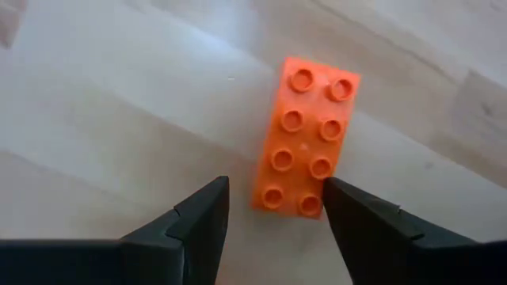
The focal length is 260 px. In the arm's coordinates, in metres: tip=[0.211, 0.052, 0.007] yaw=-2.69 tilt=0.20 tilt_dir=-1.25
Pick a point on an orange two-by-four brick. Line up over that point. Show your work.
Orange two-by-four brick: at (305, 138)
Going straight down, the gripper lands at: (280, 187)
Offset right in the picture: about 0.009 m
Offset up in the picture: about 0.021 m
Picture right, in the arm's axes = (cos(yaw), sin(yaw)) = (cos(-2.69), sin(-2.69)) = (-0.900, -0.436)
Picture up, in the arm's axes = (-sin(yaw), cos(yaw)) = (0.436, -0.900)
Move = offset right * picture right + offset up * picture up = 0.009 * (-0.900, -0.436) + 0.021 * (0.436, -0.900) = (0.001, -0.023) m
New position = tip + move = (0.211, 0.052) + (0.001, -0.023) = (0.212, 0.029) m
Distance to move = sqrt(0.001^2 + (-0.023)^2) = 0.023 m
Already lined up (within 0.02 m)? 0.023 >= 0.02, so no
